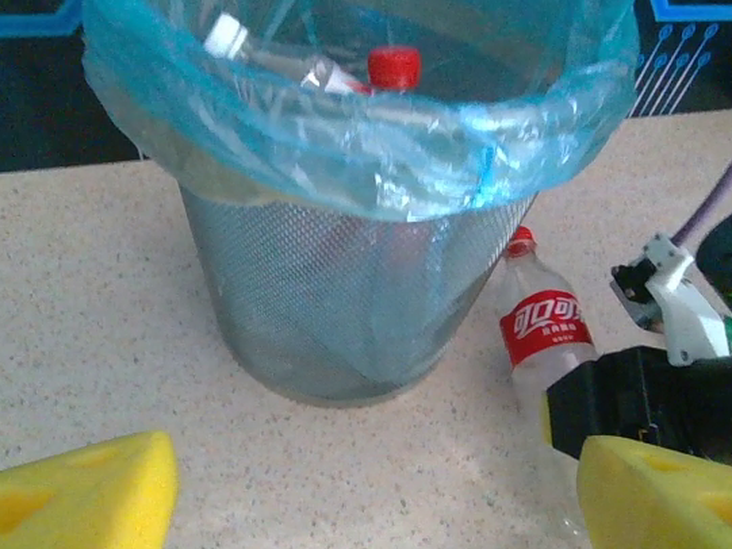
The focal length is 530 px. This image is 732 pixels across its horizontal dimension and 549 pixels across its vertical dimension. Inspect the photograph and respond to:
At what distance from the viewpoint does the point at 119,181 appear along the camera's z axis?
0.538 m

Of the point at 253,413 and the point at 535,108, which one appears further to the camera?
the point at 253,413

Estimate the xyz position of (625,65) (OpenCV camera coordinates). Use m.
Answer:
(0.112, -0.090, 0.223)

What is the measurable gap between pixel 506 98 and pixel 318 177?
9.34 inches

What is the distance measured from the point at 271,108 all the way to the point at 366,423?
289mm

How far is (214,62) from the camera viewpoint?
18.2 cm

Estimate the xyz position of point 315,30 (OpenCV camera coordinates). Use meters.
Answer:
(-0.037, -0.178, 0.381)

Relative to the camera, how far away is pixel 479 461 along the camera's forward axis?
400 millimetres

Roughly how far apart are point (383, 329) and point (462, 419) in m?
0.145

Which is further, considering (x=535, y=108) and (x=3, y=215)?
(x=3, y=215)

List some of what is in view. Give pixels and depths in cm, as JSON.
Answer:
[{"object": "table", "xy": [56, 310], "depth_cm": 43.6}, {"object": "red-capped bottle", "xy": [394, 66], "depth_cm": 29.1}, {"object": "bin", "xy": [341, 284], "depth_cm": 27.4}]

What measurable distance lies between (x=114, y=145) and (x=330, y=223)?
1.331ft

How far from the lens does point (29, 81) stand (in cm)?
46.9

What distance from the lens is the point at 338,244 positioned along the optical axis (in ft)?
0.809

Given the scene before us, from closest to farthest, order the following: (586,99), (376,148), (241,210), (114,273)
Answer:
(376,148)
(586,99)
(241,210)
(114,273)

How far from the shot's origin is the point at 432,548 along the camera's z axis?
1.175 ft

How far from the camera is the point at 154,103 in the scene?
0.195 metres

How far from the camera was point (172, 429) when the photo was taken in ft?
1.271
